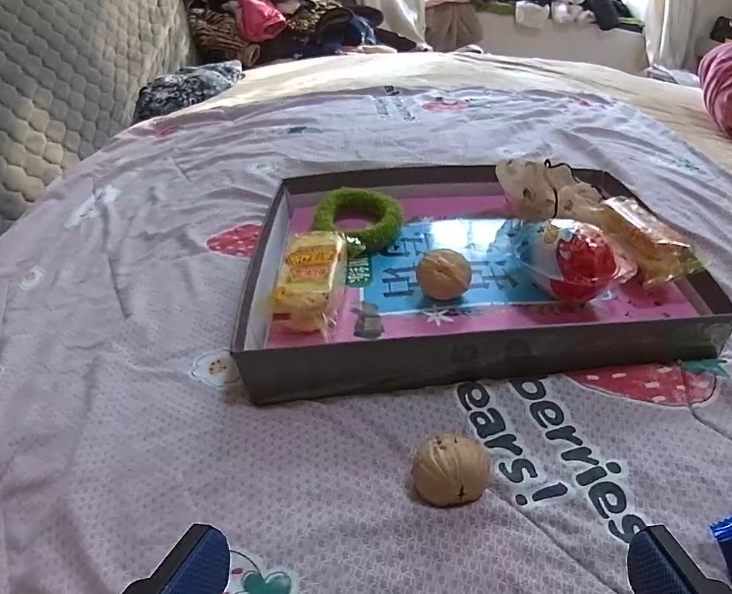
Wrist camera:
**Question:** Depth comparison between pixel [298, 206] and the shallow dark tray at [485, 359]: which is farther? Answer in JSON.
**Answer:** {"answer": "pixel [298, 206]"}

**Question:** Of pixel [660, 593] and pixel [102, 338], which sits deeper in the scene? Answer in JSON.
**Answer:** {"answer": "pixel [102, 338]"}

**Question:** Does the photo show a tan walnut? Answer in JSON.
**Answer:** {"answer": true}

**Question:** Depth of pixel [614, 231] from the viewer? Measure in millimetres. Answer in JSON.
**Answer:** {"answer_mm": 319}

